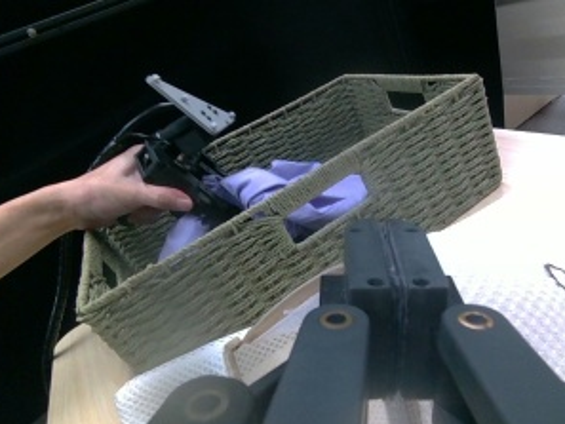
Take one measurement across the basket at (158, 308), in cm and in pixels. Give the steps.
Real span: about 37.6 cm
Edges: (77, 311), (486, 104)
Span in the image = sqrt((486 - 77)^2 + (311 - 104)^2) = 458 px
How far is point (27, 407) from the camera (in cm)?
110.6
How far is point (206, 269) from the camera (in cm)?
30.9
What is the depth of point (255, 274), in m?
0.33
